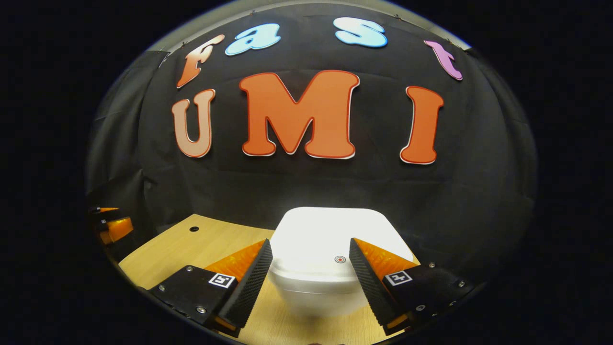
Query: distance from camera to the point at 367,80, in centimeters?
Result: 32.2 centimeters
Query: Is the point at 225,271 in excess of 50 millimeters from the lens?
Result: Yes
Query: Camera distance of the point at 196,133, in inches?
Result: 18.2 inches
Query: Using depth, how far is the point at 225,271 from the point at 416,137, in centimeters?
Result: 53.3 centimeters
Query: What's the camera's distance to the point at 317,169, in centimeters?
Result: 46.2 centimeters
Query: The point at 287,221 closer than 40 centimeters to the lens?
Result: Yes
